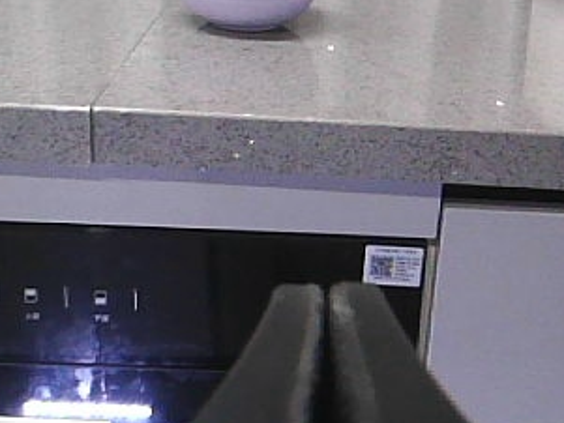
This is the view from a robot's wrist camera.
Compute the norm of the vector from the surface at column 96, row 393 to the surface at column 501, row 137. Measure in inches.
13.6 in.
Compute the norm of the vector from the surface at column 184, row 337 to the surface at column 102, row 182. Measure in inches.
5.2 in.
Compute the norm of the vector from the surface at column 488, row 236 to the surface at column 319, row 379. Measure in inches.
21.5 in.
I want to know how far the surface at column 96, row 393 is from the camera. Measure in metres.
0.700 m.
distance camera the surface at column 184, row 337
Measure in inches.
26.6 in.
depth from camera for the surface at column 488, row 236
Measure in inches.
24.7 in.
